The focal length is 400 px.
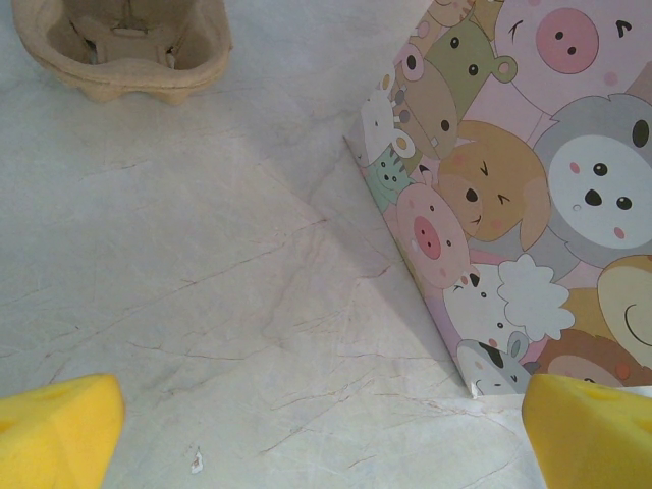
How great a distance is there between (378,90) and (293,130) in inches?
2.71

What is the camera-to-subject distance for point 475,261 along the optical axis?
0.740ft

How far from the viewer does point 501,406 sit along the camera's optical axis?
274 millimetres

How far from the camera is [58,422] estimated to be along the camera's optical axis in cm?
7.2

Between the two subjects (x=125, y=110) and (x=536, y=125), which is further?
(x=125, y=110)

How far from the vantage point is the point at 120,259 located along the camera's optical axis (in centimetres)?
21.6

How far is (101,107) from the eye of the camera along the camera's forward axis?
241mm

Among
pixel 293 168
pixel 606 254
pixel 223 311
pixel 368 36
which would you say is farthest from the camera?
pixel 368 36

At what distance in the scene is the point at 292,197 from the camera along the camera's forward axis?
0.270 m

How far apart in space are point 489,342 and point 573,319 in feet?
0.177

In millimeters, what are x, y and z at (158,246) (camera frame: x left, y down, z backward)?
(92, 0, -226)

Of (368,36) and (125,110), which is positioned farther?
(368,36)

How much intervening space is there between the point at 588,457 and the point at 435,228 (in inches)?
7.09

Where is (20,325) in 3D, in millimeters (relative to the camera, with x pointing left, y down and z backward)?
(144, 38, -190)

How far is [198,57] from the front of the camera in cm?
23.9

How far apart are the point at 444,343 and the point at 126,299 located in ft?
0.663

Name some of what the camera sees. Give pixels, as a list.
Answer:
- cardboard cup carrier (121,52)

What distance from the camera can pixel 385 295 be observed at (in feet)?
0.888
